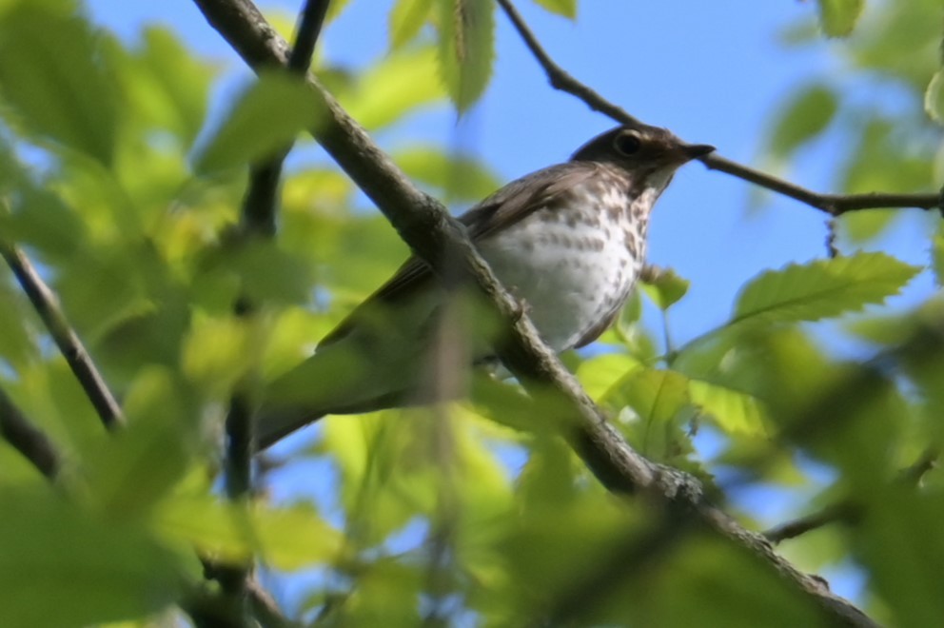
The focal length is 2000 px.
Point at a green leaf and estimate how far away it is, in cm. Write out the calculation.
Location: (820, 289)
Endpoints: (735, 306), (917, 268)
Apparent span = sqrt((917 - 735)^2 + (306 - 268)^2) = 186 px
Real span: about 5.3 cm
Depth = focal length * real span / apparent span = 2000 * 5.3 / 186 = 57.0 cm
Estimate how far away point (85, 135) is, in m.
0.39
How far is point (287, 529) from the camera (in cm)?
38.4
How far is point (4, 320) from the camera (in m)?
0.41
